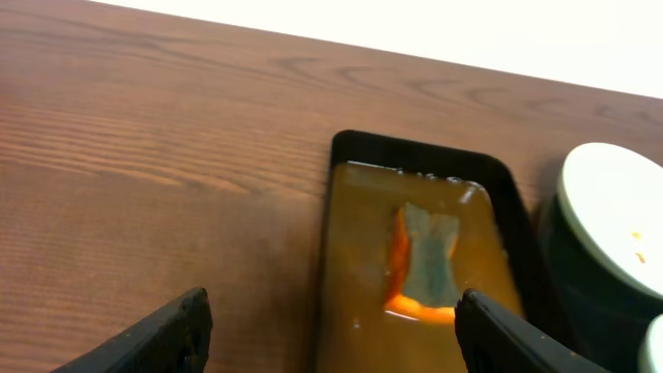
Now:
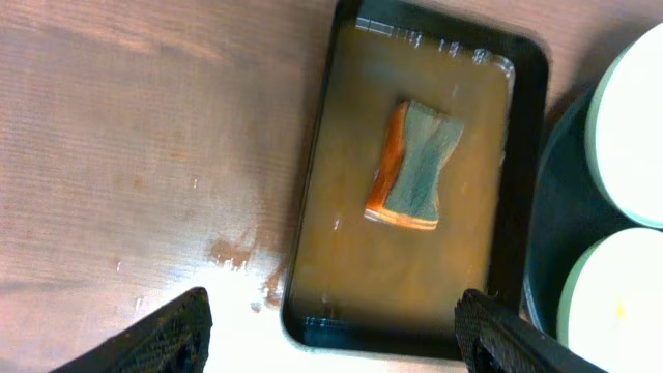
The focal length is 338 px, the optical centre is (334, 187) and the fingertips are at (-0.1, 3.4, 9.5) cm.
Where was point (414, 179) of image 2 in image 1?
[426, 266]
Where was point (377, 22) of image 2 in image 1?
[364, 163]
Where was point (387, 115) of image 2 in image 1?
[387, 222]
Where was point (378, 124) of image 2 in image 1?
[380, 229]
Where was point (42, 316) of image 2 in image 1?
out of view
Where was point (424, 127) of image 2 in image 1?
[423, 220]
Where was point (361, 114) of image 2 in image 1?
[363, 223]
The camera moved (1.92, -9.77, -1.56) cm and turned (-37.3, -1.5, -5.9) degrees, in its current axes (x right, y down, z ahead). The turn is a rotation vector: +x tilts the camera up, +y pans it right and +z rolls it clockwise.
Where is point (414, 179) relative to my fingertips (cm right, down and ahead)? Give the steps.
Match in image 1: (426, 266)
Lens distortion: small
With the camera's turn undone = (426, 266) rotated by (37.3, 1.5, 5.9) degrees = (444, 46)
Shift in y = 46 - 179 = -133 px
Pixels from centre = 46 - 187 = -141 px
Depth = (focal length × move down - pixels from centre × move ahead) / shift = (338 × (-9.77) - (-141) × (-1.56)) / (-133) = (-3302.26 - 219.96) / (-133) = -3522.22 / (-133) = 26.5 cm
Right of the camera = (x - centre x) × depth / focal length = (414 - 334) × 26.5 / 338 = 6.3 cm
Down from the camera = (y - centre y) × depth / focal length = (179 - 187) × 26.5 / 338 = -0.6 cm
Offset = (right, down, depth) - fingertips = (6.3, -0.6, 26.5) - (-0.1, 3.4, 9.5) = (6.4, -4.0, 17.0) cm
Between the fingers? no
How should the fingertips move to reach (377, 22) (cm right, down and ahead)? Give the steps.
Match in image 1: (364, 163)
Lens distortion: small
With the camera's turn undone = (364, 163) rotated by (37.3, 1.5, 5.9) degrees = (402, -105)
Shift in y = -105 - 22 = -127 px
Pixels from centre = -105 - 187 = -292 px
Depth = (focal length × move down - pixels from centre × move ahead) / shift = (338 × (-9.77) - (-292) × (-1.56)) / (-127) = (-3302.26 - 455.52) / (-127) = -3757.78 / (-127) = 29.6 cm
Right of the camera ≈ 3.8 cm
Down from the camera ≈ -14.6 cm
Offset = (right, down, depth) - fingertips = (3.8, -14.6, 29.6) - (-0.1, 3.4, 9.5) = (3.9, -18.0, 20.1) cm
Between the fingers? no
